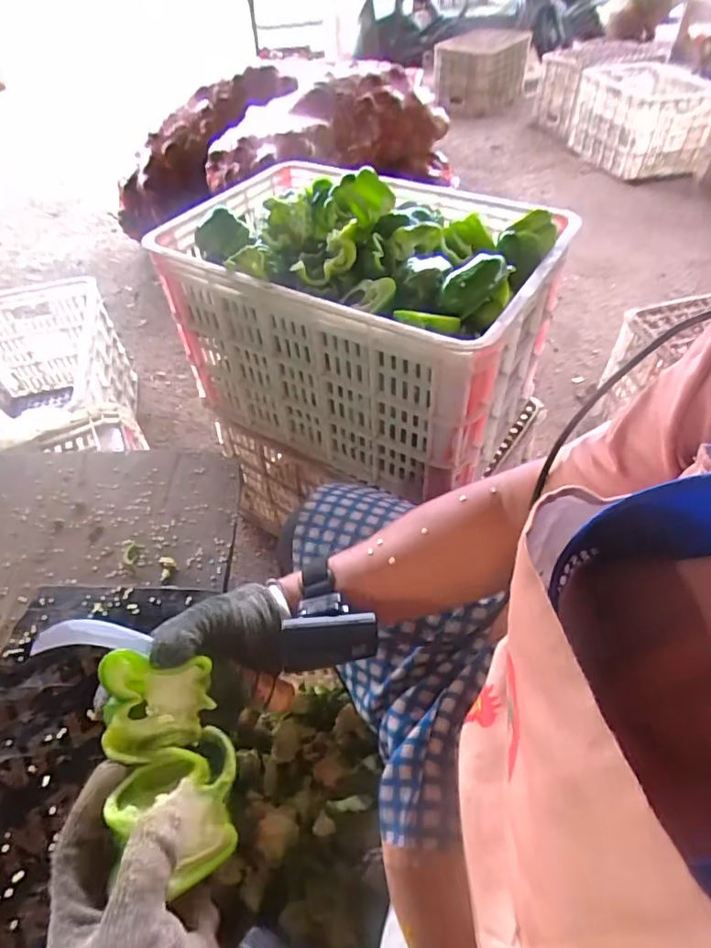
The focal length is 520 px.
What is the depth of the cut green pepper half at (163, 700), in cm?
35.4
